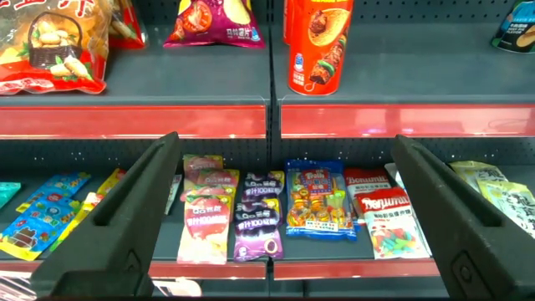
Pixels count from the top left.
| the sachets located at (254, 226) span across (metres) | 0.11 |
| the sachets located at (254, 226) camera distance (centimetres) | 65 |
